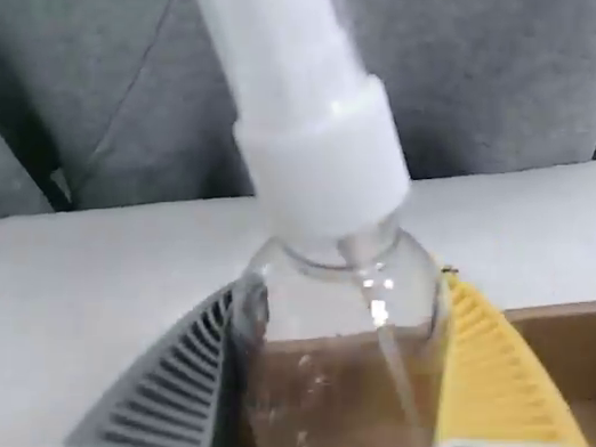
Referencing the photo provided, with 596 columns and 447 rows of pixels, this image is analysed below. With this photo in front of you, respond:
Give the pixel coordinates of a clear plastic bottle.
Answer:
(340, 401)

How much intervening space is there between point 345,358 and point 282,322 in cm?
1.4

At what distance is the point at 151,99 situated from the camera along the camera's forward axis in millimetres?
310

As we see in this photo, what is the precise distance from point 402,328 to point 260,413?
0.107ft

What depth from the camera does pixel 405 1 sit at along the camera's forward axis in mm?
267

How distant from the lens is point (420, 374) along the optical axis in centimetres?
9.3

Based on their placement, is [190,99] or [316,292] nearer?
[316,292]

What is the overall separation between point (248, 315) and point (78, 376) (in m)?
0.16

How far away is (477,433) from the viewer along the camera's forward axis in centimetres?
8.0

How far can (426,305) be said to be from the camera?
0.10m

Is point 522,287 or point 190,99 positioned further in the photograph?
point 190,99

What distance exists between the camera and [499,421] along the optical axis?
82 millimetres

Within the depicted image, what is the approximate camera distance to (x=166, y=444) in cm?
8.6

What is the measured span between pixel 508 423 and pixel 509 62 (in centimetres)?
26.1

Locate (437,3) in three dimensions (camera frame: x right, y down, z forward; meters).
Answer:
(0.075, -0.117, 0.270)

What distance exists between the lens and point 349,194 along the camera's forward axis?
0.284ft

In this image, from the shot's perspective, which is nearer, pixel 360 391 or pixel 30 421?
pixel 360 391

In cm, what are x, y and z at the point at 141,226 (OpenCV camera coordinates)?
(-9.2, 0.2, 30.9)
